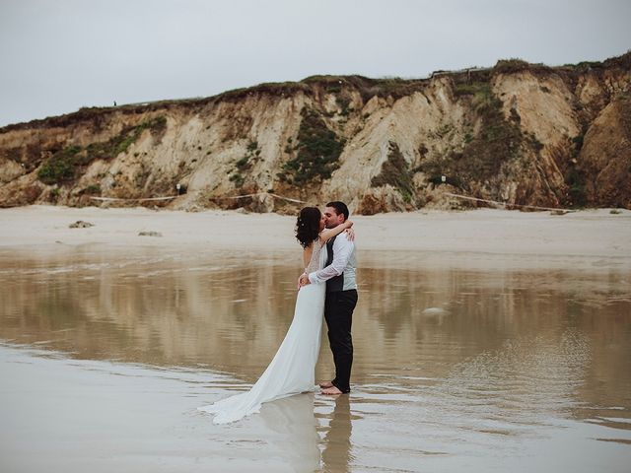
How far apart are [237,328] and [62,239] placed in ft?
52.8

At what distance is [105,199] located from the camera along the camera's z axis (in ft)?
123

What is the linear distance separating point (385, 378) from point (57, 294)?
23.2 feet

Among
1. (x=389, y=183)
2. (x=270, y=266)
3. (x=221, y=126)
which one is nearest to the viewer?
(x=270, y=266)

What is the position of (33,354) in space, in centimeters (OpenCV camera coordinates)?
(-290, 121, 714)

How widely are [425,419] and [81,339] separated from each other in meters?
4.60

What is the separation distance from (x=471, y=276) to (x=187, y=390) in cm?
886

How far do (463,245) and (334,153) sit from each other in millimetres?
15821

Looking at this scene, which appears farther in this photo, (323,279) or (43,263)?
(43,263)

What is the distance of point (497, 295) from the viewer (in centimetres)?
1120

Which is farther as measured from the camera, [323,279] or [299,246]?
[299,246]

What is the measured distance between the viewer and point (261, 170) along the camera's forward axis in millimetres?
34750

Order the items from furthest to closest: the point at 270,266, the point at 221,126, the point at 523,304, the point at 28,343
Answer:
the point at 221,126, the point at 270,266, the point at 523,304, the point at 28,343

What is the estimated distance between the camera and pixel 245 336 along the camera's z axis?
8.16m

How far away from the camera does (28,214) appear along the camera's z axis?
32.1 metres

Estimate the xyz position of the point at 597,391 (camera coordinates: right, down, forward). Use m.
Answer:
(2.29, 1.26, 5.64)

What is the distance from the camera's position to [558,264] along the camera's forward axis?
15.5 metres

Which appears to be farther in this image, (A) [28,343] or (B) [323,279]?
(A) [28,343]

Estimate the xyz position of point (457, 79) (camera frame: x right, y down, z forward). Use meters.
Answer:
(7.62, -8.41, 37.22)

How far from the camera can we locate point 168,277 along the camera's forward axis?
13.6 meters

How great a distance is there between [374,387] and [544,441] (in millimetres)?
1805

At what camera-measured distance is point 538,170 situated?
31.5 m

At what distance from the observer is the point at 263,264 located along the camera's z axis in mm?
16078
